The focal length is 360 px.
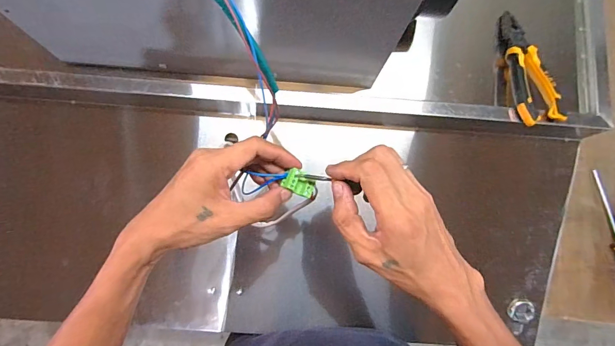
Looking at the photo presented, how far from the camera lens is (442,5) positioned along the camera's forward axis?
403mm

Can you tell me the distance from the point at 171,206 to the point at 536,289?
1.836 ft

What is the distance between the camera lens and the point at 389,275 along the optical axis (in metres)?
0.305

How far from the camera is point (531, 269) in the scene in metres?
0.554

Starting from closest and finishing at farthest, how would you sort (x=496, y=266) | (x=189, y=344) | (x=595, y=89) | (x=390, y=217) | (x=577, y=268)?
(x=390, y=217)
(x=595, y=89)
(x=496, y=266)
(x=577, y=268)
(x=189, y=344)

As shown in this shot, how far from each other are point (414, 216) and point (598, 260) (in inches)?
25.86

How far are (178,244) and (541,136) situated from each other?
0.504 m

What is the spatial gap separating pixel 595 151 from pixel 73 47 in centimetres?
91.0

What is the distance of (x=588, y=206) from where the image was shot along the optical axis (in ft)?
2.384

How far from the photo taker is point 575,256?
71.3 cm

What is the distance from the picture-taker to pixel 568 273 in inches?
27.82

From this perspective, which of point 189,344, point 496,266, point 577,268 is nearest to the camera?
point 496,266

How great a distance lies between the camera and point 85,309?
290 mm

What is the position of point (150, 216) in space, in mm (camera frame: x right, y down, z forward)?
(-135, 38, 304)

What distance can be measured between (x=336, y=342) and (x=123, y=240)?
1.023 ft

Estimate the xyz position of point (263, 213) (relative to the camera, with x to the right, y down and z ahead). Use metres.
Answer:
(-0.041, 0.038, 0.327)

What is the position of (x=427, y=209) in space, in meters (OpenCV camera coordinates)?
(0.099, 0.031, 0.297)

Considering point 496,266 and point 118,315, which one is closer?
point 118,315

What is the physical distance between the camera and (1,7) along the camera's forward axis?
35.3cm

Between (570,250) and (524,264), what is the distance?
9.64 inches

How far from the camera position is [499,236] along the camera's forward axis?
0.558 m

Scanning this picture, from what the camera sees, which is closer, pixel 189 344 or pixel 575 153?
pixel 575 153

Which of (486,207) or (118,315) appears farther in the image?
(486,207)
